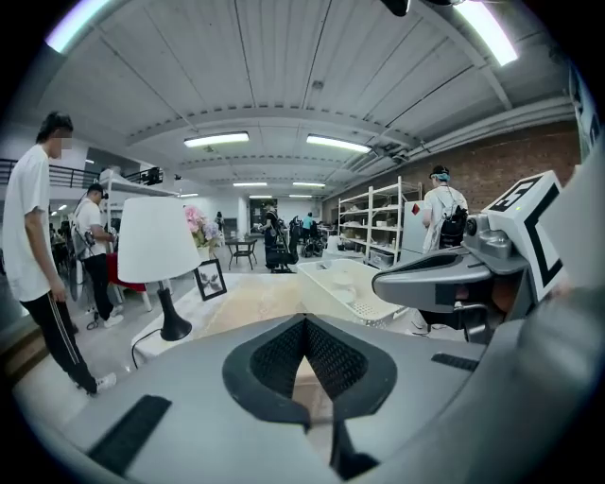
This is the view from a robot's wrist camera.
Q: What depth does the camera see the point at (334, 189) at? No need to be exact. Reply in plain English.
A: The camera is 5.3 m from the point at (334, 189).
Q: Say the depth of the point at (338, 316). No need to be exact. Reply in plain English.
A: It's roughly 0.3 m from the lens.
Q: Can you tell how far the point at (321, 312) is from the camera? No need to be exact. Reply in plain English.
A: About 0.4 m.
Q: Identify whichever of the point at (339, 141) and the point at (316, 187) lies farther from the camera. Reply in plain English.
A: Probably the point at (316, 187).
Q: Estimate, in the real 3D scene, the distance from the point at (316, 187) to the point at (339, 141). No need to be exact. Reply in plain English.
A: Looks like 3.2 m.
